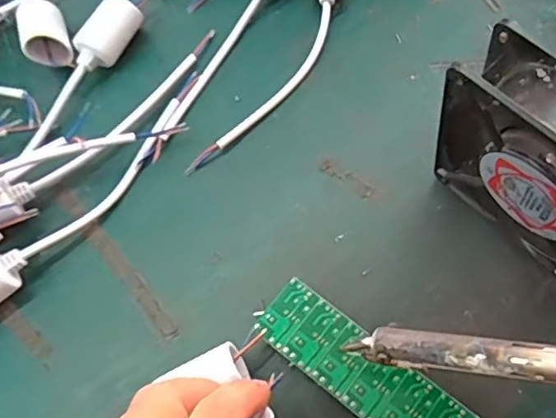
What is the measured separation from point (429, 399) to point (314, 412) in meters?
0.065

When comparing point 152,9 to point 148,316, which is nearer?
point 148,316

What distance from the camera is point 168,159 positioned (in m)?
0.383

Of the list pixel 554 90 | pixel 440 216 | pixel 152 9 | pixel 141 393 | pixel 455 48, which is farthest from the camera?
pixel 152 9

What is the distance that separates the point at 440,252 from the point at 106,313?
19.7 cm

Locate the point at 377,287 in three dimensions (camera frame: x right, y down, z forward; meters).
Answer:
(0.059, 0.046, 0.324)

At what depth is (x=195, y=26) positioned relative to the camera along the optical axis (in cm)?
42.5

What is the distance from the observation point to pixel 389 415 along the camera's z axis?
0.284 meters

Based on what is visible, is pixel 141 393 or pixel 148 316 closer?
pixel 141 393

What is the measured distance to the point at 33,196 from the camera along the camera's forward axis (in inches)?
15.15

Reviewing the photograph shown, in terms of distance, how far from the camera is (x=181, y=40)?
0.425 meters

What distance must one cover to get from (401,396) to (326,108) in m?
0.192

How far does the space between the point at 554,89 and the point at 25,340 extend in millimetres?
317

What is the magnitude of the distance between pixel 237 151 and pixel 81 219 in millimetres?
103

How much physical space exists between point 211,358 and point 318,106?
17.6cm

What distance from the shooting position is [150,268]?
0.358m

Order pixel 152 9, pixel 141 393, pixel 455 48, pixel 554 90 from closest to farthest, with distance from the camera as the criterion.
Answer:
1. pixel 554 90
2. pixel 141 393
3. pixel 455 48
4. pixel 152 9

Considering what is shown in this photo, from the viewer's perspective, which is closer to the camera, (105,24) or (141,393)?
(141,393)

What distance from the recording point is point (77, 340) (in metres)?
0.351

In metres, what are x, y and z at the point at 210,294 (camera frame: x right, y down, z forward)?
(-0.036, 0.049, 0.343)

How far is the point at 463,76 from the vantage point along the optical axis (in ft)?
0.774

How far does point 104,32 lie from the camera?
0.407 m

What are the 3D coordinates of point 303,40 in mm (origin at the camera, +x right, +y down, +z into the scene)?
(20, -122, 399)
